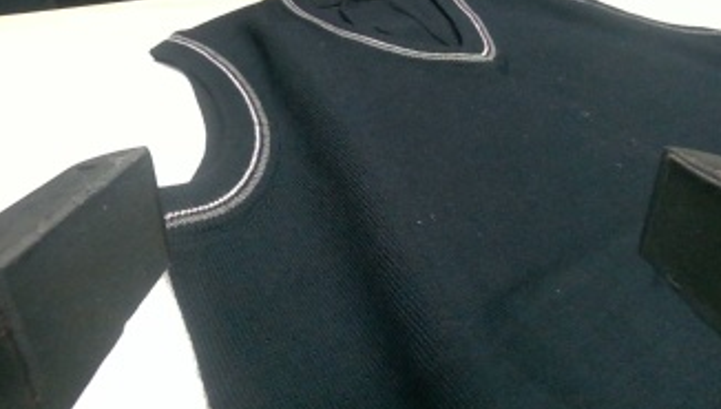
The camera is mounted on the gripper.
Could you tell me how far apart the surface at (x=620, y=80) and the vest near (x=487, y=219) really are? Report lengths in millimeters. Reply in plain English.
I get 170 millimeters.

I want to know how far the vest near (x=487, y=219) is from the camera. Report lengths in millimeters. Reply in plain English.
Approximately 195 millimeters.

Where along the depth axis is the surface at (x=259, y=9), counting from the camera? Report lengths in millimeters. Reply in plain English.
I'd estimate 360 millimeters.

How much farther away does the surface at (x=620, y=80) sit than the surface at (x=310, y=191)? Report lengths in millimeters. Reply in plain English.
Approximately 88 millimeters.

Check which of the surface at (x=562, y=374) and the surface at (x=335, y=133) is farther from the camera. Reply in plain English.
It would be the surface at (x=335, y=133).

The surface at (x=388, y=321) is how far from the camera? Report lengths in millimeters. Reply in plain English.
Depth: 155 millimeters.

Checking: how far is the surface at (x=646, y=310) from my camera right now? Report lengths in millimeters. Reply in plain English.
Its depth is about 162 millimeters.

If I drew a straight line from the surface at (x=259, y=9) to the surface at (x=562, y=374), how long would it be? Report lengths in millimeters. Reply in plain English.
Estimated: 325 millimeters.

